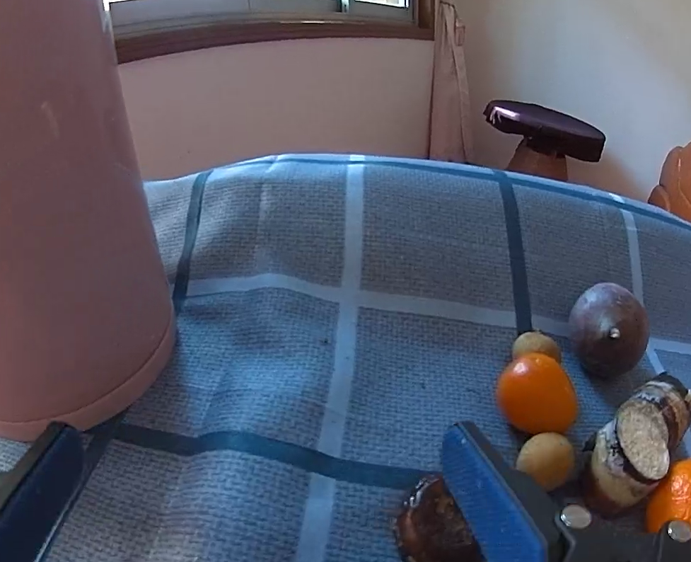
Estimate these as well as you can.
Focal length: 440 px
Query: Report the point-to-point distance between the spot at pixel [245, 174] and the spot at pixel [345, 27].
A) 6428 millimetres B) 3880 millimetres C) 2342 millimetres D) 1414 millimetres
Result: D)
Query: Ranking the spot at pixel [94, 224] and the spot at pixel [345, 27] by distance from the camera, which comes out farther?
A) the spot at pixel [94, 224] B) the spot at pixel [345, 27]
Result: B)
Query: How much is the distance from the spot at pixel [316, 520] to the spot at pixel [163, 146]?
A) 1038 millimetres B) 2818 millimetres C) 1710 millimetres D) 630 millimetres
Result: A)
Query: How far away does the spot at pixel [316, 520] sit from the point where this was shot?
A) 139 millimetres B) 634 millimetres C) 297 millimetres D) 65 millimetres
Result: A)
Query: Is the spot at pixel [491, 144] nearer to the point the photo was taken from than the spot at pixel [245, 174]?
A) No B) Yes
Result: A)
